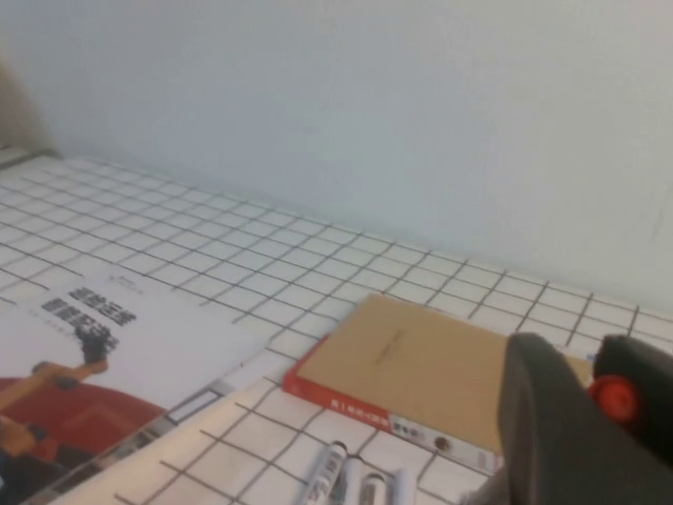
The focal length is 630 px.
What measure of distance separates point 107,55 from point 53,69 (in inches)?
5.27

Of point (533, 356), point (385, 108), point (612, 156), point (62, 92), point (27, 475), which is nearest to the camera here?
point (533, 356)

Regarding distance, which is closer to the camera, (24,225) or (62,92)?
(24,225)

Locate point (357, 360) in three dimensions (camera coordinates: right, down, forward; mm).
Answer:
(25, 87, 548)

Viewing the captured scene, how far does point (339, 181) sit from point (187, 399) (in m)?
0.43

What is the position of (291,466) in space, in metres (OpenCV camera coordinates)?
(-0.026, 0.149, 0.459)

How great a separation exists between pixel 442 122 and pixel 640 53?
0.21 metres

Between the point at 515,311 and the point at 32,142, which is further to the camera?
the point at 32,142

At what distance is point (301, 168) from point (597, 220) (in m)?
0.37

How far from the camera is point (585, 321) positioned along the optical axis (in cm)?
66.7

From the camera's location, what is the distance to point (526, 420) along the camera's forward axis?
0.08m

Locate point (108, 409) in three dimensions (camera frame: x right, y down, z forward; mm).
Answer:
(-154, 105, 449)

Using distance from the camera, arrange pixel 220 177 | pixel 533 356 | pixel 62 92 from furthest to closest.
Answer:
pixel 62 92
pixel 220 177
pixel 533 356

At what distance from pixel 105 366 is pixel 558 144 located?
0.48m

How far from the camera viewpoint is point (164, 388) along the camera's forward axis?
0.47 meters

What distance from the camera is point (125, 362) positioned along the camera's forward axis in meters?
0.50

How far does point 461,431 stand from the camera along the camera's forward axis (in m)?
0.47

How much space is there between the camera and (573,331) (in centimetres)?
64.9

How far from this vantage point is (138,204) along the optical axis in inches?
35.23

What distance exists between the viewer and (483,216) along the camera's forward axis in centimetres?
74.2

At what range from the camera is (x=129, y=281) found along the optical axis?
1.986 feet

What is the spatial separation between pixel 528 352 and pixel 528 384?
0.047 feet

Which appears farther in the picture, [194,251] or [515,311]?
[194,251]
